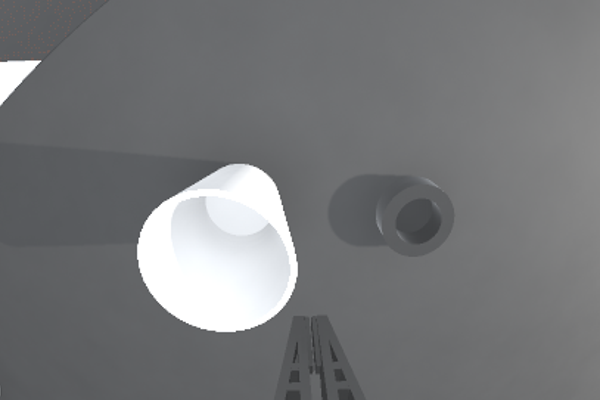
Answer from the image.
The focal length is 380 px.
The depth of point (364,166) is 24.0 cm.
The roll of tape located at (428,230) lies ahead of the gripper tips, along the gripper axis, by 11.8 cm.
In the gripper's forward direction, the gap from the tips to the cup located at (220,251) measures 10.5 cm.
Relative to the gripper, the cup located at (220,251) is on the left.
